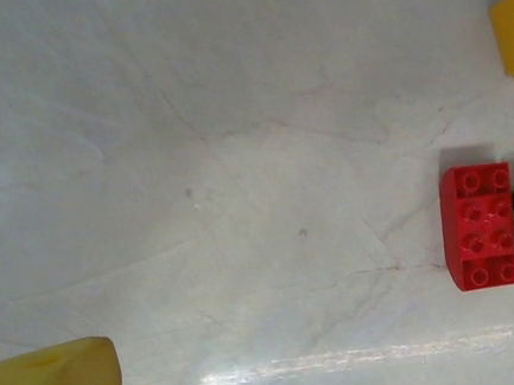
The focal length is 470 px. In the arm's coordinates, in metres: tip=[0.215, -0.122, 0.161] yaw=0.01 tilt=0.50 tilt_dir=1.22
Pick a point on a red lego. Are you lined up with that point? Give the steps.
Red lego: at (477, 225)
Going straight down, the gripper lands at: (271, 258)
Error right in the image ≈ 0.102 m
Error up in the image ≈ 0.016 m
Image right, in the arm's axes = (cos(yaw), sin(yaw)) = (cos(0.01), sin(0.01)) = (1.000, 0.010)
Image up, in the arm's axes = (-sin(yaw), cos(yaw)) = (-0.010, 1.000)
Move = error right × image right + error up × image up = 0.102 × (1.000, 0.010) + 0.016 × (-0.010, 1.000) = (0.102, 0.017) m
Goal = tip + move = (0.215, -0.122) + (0.102, 0.017) = (0.317, -0.105) m
Length of the move = √(0.102² + 0.017²) = 0.103 m
Lined up (within 0.02 m)? 0.103 ≥ 0.02, so no
